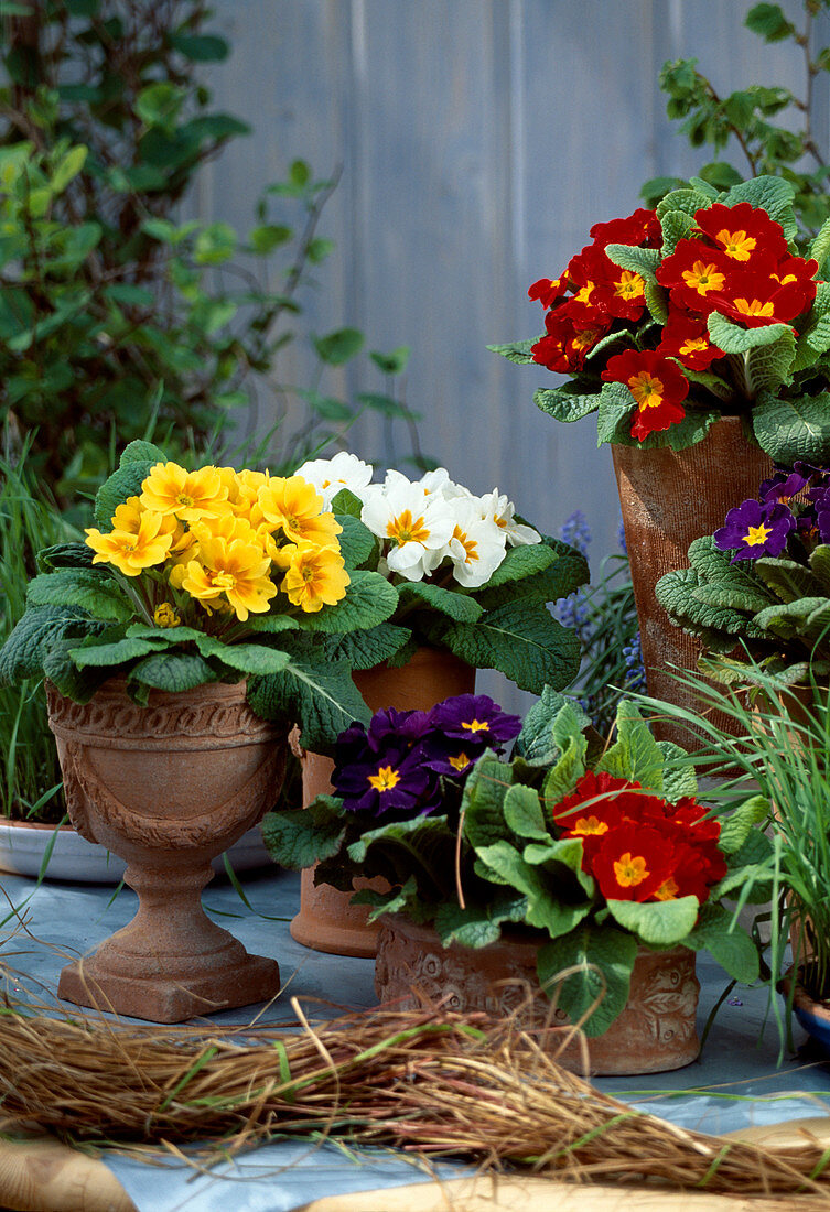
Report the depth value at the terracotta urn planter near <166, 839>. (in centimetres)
Maybe 112.2 cm.
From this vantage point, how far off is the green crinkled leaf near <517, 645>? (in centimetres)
126.5 cm.
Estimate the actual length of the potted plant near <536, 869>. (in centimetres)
Around 27.6 cm, longest side.
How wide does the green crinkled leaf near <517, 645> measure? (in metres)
Around 0.052 m across.
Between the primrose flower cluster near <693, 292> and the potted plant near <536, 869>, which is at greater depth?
The primrose flower cluster is further.
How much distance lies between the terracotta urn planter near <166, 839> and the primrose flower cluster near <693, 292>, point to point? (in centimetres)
Best guess: 48.1 cm.
